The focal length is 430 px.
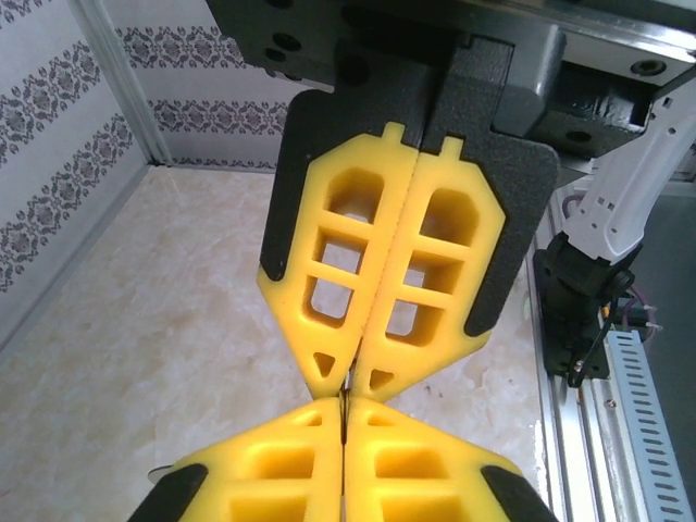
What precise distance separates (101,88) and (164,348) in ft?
1.672

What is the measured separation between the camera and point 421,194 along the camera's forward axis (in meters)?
0.085

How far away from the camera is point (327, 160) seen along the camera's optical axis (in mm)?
85

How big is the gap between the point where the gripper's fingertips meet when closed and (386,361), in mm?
16

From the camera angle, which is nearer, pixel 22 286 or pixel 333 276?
pixel 333 276

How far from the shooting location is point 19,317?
638 millimetres

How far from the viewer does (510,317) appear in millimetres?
573

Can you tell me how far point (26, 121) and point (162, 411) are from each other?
483 millimetres

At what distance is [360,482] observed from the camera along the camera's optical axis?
0.061 m

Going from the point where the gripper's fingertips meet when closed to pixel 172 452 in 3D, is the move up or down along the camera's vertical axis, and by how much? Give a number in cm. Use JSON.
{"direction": "down", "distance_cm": 18.4}

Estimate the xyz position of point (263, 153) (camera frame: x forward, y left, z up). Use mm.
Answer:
(880, 158, 228)

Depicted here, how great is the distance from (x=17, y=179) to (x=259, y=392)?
1.598ft

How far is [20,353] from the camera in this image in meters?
0.596

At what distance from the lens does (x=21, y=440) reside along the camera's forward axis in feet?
1.684

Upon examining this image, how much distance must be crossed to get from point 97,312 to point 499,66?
0.688 m

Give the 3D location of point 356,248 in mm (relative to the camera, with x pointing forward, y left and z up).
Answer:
(96, -3, 4)

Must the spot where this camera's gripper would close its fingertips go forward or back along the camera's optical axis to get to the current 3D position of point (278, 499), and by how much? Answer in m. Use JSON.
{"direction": "back", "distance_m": 0.034}

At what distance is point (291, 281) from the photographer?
3.60 inches

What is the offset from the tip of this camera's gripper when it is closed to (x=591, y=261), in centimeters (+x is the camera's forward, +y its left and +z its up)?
(36.2, -26.8, 3.7)

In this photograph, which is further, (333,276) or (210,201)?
(210,201)

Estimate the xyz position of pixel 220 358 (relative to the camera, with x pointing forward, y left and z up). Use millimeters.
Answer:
(567, 160, -124)

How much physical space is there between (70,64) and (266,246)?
0.814 meters

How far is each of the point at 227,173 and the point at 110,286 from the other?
0.305 meters

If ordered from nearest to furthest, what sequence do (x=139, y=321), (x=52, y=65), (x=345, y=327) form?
(x=345, y=327)
(x=139, y=321)
(x=52, y=65)

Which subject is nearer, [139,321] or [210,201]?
[139,321]

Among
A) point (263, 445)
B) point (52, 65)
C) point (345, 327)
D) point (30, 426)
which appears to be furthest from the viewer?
point (52, 65)

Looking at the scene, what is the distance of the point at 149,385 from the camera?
1.804 feet
